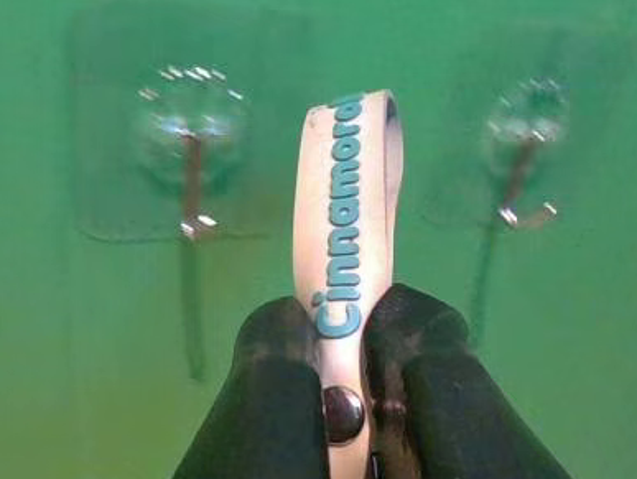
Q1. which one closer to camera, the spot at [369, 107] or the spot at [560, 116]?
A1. the spot at [369, 107]

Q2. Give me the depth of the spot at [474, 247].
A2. 17.9 cm

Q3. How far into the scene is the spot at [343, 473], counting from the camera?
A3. 7.9 cm

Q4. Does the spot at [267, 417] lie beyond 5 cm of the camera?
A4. yes

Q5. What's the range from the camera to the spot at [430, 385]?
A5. 7.0 cm

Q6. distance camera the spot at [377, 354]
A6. 8.2 cm

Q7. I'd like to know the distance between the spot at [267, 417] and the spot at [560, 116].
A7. 12.7 cm

